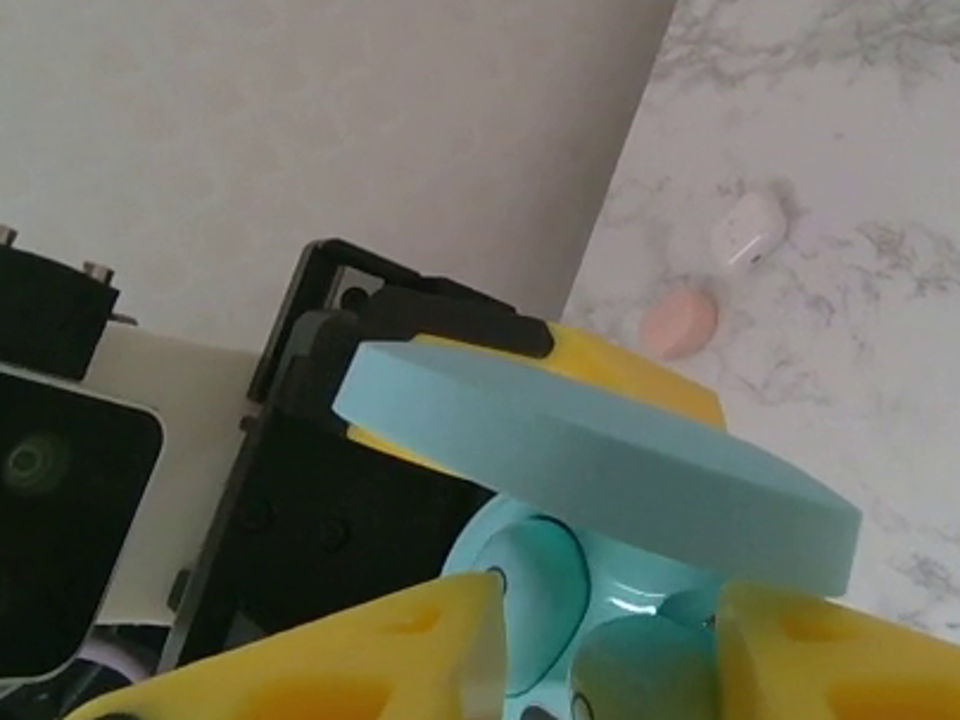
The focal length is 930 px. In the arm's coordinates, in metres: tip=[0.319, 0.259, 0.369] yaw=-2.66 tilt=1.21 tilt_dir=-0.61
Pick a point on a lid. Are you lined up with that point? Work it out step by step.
Lid: at (595, 452)
Going straight down, the gripper lands at: (635, 606)
Gap right in the image ~ 0.019 m (measured in the arm's xy plane; from this camera angle, the point appears left of the landing spot)
Gap up in the image ~ 0.007 m
Image right, in the arm's axes = (cos(yaw), sin(yaw)) = (cos(-2.66), sin(-2.66)) = (-0.886, -0.463)
Image up, in the arm's axes = (-sin(yaw), cos(yaw)) = (0.463, -0.886)
Move = gap right * image right + gap up * image up = 0.019 * (-0.886, -0.463) + 0.007 * (0.463, -0.886) = (-0.014, -0.015) m
New position = tip + move = (0.319, 0.259) + (-0.014, -0.015) = (0.305, 0.244) m
Length of the move = sqrt((-0.014)**2 + (-0.015)**2) = 0.021 m
Lined up (within 0.02 m)? 0.021 >= 0.02, so no
